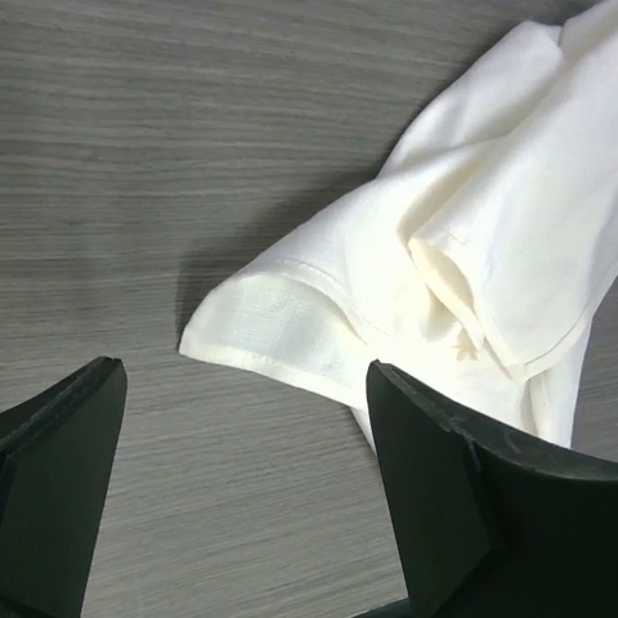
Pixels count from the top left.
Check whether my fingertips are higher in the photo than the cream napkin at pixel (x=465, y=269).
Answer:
No.
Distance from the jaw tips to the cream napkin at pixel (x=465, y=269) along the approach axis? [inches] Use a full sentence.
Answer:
To be level with the cream napkin, the gripper must still advance 3.7 in.
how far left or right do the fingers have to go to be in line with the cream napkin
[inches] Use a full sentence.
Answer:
Centering the tool tip on the cream napkin calls for a sideways translation of 4.2 in to the right.
